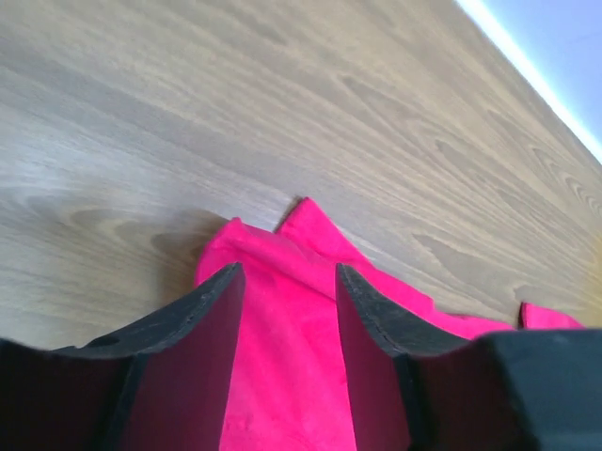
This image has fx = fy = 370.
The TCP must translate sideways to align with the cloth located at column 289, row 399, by 0.2 inches to the left.
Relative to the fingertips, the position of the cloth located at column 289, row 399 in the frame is lower.
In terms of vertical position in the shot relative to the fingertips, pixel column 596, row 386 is further down.
